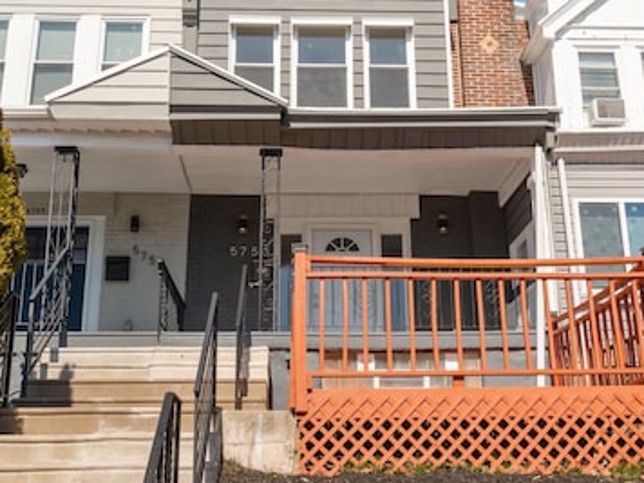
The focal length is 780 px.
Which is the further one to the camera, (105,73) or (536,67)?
(536,67)

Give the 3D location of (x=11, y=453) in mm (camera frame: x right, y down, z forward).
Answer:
(-2206, 1503, 5592)

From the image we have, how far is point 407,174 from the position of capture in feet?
36.2

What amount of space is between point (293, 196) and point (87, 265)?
3212 mm

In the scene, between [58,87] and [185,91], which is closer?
[185,91]

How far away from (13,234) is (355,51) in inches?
284

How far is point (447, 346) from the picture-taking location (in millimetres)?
9155

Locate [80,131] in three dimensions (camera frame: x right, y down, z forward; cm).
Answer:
(-297, -136, 959)

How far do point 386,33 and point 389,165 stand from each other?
9.37 ft

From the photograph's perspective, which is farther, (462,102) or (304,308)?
(462,102)

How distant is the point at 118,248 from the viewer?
1156 cm

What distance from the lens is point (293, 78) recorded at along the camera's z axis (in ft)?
39.2

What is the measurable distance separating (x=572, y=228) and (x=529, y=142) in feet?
4.52

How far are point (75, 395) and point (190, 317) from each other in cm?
422

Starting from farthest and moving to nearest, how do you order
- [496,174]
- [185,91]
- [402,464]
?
[496,174]
[185,91]
[402,464]

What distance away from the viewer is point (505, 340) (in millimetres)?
6486

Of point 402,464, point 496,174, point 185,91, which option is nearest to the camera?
point 402,464

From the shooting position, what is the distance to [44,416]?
6.19 meters

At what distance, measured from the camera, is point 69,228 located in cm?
924

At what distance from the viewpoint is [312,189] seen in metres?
11.6

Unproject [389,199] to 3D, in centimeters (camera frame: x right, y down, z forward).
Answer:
(102, -63, 1185)

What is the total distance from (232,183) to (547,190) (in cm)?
443

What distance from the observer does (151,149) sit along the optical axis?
32.1ft
